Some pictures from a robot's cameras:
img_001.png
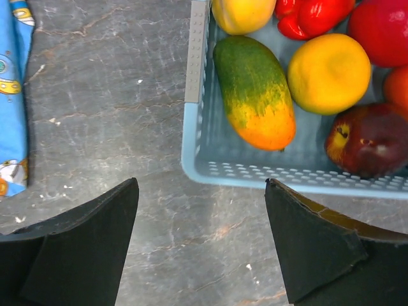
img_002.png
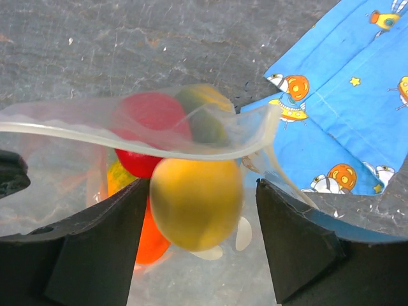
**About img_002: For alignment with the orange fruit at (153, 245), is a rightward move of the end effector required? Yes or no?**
no

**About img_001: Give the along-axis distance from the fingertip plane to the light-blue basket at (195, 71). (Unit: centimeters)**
9.5 centimetres

